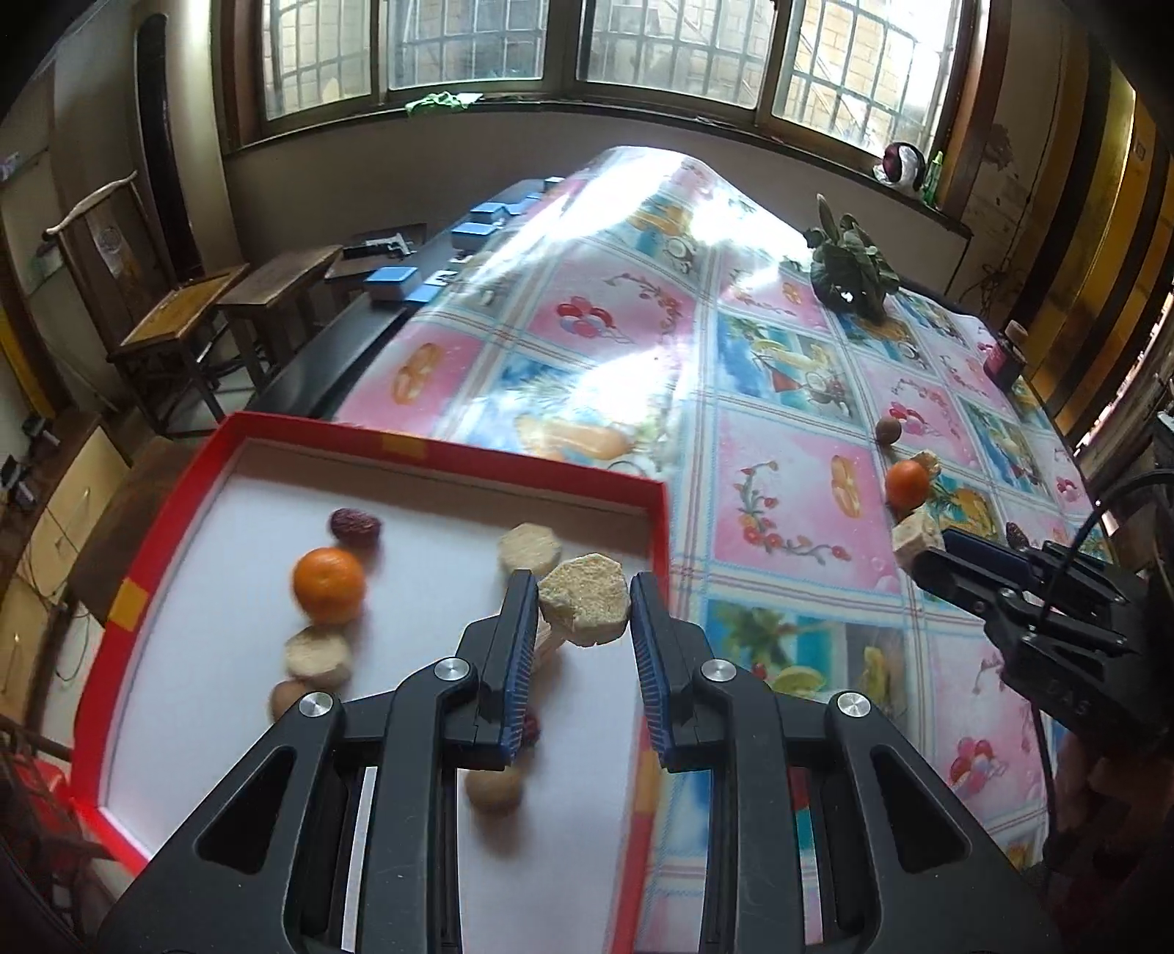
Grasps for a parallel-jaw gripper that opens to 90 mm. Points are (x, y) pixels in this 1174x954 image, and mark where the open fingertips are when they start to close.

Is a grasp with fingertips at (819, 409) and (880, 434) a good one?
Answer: No

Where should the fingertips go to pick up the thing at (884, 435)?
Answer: [[855, 424], [911, 450]]

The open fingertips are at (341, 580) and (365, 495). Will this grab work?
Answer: No

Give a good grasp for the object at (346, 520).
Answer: [[301, 529], [425, 542]]

